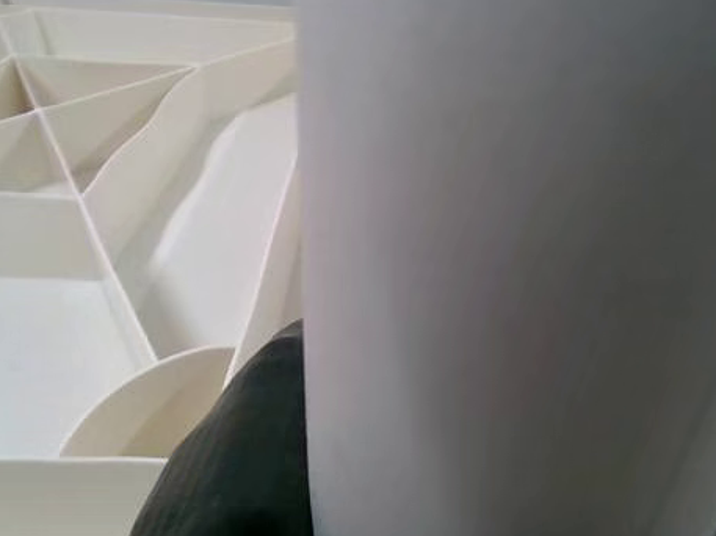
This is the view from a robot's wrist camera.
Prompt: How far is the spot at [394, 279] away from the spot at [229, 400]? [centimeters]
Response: approx 2.5 centimeters

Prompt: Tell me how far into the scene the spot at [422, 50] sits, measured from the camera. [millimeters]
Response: 51 millimeters from the camera.

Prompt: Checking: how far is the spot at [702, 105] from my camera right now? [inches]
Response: Close to 1.8 inches.

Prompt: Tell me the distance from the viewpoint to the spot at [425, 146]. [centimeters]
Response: That's 5.3 centimeters.

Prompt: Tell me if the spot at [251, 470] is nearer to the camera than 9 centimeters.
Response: Yes.

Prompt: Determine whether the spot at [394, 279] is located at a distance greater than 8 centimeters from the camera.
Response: No.

